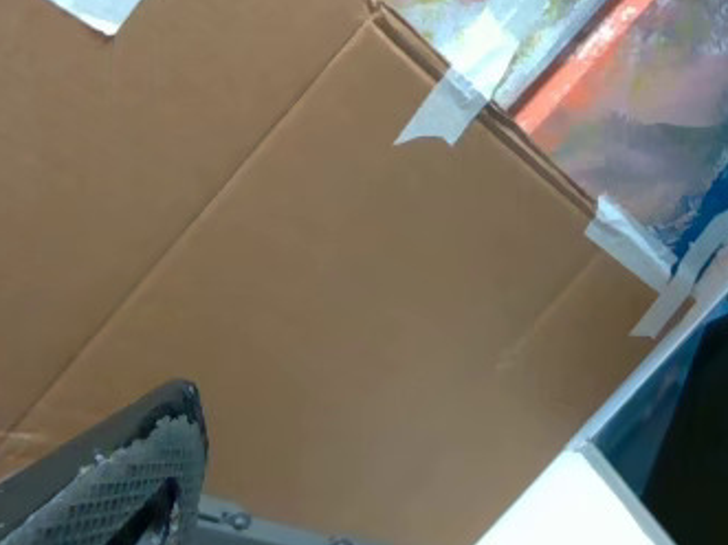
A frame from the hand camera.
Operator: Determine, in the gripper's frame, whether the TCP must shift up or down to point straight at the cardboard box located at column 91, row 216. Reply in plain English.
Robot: Move the gripper down.
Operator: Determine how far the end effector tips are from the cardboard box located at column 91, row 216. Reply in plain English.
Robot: It measures 44.1 centimeters.
